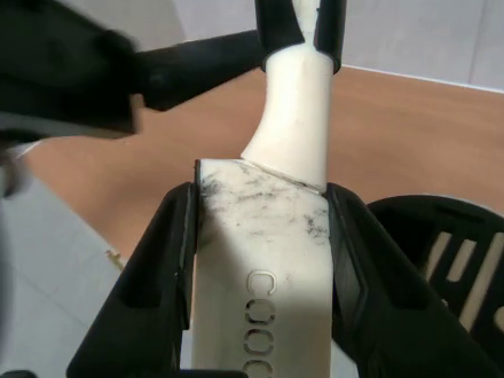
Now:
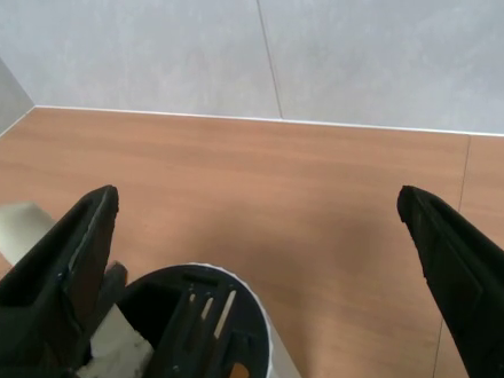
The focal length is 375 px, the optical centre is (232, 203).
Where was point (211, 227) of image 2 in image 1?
[376, 179]
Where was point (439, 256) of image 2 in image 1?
on the gripper
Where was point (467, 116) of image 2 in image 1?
out of view
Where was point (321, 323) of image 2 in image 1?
out of view
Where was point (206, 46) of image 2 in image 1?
out of view
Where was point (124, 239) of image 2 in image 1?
hidden
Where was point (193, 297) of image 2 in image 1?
[451, 220]
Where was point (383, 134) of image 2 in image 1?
out of view
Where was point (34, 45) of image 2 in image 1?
out of view
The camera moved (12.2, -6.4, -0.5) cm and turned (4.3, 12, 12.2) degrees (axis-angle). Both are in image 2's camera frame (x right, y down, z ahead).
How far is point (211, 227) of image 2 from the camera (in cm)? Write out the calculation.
Same point in image 1: (376, 179)
Lens distortion: small
Corrected for the turn = (376, 179) rotated by (-4.3, -12, -12.2) degrees = (287, 187)
Disparity in x = 287 - 211 = 76 px
Pixels from centre = 287 - 232 = 55 px
Depth = (focal length * move right - pixels from centre * move ahead) / disparity = (375 * 12.2 - 55 * (-0.5)) / 76 = (4575 - (-27.5)) / 76 = 4602.5 / 76 = 60.6 cm
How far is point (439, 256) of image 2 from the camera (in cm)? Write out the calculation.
Same point in image 1: it moves with the camera, so can't triangulate
Depth by eye ~ 10.2 cm
